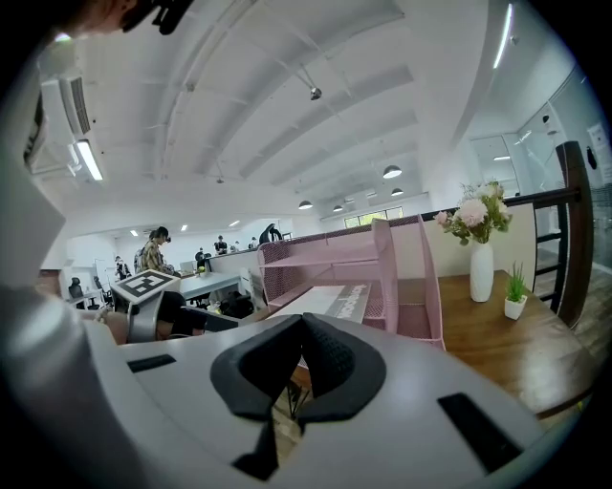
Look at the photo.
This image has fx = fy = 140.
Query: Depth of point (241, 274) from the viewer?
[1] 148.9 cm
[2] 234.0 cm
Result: 1
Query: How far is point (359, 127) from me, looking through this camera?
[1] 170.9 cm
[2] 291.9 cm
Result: 2
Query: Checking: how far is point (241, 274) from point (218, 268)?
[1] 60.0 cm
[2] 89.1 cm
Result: 2
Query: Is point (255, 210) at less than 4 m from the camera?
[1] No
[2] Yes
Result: 1
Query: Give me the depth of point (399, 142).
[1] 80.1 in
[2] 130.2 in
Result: 2
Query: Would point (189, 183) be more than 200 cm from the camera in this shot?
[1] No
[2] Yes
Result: 2
